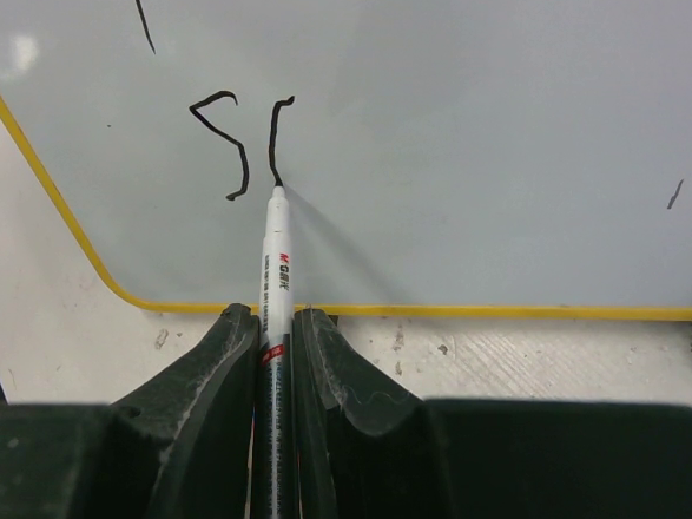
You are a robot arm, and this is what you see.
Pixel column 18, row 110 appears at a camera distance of 19.6 cm.
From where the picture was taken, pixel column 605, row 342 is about 22.8 cm away.
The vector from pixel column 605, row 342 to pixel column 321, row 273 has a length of 12.3 cm.
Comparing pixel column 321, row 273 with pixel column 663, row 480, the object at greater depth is pixel column 321, row 273.
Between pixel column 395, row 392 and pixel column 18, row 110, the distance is 19.9 cm.
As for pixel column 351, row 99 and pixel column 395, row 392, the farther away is pixel column 351, row 99.
